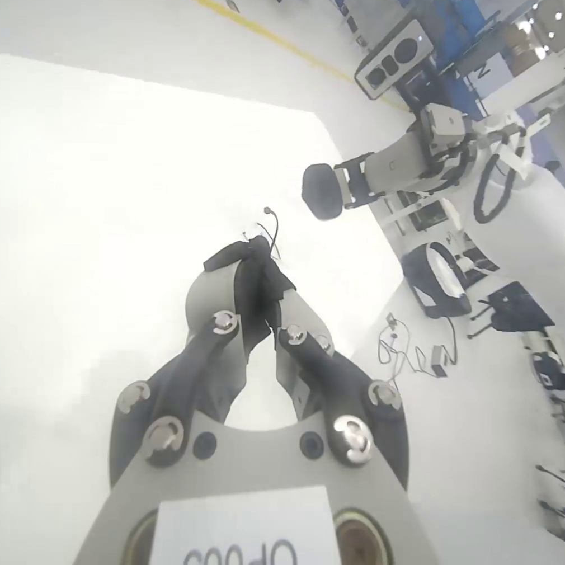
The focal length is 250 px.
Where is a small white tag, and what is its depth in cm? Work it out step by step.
Position in the image: (286, 527)
Opposite edges: (156, 525), (333, 525)
Apparent size = 333 - 156 = 177 px
True size ≈ 3.3 cm
Depth = focal length · true size / apparent size = 250 · 3.3 / 177 = 4.7 cm
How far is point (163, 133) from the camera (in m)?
0.397
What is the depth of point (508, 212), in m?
0.252
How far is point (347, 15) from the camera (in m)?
4.619
